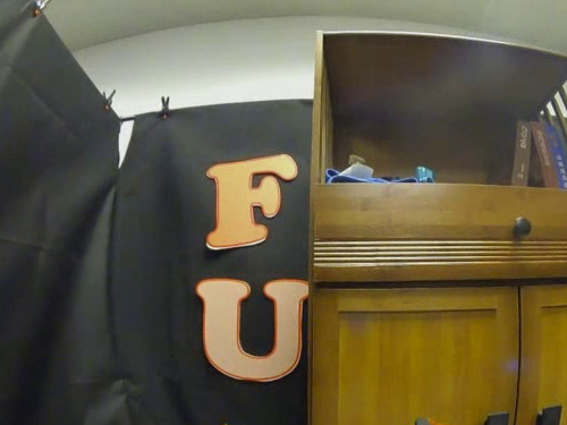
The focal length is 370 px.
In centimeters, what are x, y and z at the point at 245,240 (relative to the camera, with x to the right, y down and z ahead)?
(-10.6, 8.8, 100.3)

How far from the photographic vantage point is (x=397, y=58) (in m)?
0.733

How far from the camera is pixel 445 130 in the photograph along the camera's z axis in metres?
0.914

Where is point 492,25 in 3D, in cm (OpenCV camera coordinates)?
(138.9, -158.3, 192.8)

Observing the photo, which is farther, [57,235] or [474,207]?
[57,235]

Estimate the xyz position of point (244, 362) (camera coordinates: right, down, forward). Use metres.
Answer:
(-0.112, 0.446, 0.884)

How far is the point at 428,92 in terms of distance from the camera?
0.817m

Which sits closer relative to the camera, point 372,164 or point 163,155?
point 372,164

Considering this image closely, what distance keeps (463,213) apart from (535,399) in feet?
1.023

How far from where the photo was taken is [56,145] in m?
0.846

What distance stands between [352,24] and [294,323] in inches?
85.14

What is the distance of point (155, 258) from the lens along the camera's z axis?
1053 millimetres

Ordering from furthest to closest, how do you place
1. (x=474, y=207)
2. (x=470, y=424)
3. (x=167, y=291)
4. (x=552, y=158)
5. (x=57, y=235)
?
(x=167, y=291) > (x=57, y=235) > (x=552, y=158) > (x=474, y=207) > (x=470, y=424)

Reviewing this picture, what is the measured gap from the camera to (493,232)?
1.424 ft

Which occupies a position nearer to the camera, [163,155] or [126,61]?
[163,155]

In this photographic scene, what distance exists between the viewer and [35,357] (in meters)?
0.646

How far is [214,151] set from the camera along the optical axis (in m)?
1.170

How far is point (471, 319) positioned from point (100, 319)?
3.039ft

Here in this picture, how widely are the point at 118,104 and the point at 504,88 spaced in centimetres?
136.8

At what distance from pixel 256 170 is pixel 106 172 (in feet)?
1.639

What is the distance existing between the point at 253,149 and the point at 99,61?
1911mm

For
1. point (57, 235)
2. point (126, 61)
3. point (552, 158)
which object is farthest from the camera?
point (126, 61)

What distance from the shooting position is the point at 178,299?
998mm
